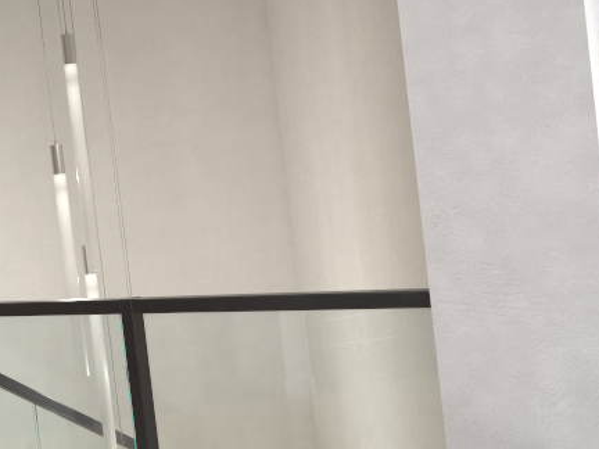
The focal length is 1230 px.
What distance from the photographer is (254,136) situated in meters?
7.72

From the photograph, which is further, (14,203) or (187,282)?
(187,282)

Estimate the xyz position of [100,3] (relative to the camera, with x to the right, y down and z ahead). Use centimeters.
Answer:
(-123, -136, 751)

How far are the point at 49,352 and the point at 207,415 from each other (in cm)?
73

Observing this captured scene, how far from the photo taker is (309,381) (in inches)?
149

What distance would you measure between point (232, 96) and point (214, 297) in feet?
12.8

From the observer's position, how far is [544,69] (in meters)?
1.20

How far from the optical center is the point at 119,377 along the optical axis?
13.9ft

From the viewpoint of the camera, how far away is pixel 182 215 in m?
7.66

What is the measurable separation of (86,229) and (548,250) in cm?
463

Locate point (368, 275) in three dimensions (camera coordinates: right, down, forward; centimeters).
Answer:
(32, 24, 586)

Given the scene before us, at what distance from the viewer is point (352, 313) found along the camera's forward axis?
3.66 metres

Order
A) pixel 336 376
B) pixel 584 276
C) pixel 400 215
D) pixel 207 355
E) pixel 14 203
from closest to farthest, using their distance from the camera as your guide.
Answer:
pixel 584 276 → pixel 336 376 → pixel 207 355 → pixel 400 215 → pixel 14 203

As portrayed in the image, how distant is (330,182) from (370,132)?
3.26 feet

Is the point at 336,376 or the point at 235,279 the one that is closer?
the point at 336,376

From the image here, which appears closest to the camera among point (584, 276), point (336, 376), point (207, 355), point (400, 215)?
point (584, 276)

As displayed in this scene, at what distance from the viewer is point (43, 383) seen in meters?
4.45

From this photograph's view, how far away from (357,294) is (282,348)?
351 mm

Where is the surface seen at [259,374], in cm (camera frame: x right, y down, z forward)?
(-13, 47, 389)

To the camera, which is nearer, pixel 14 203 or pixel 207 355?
pixel 207 355

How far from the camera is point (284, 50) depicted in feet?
23.7

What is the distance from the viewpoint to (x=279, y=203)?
777 centimetres

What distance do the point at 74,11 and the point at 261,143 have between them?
141cm
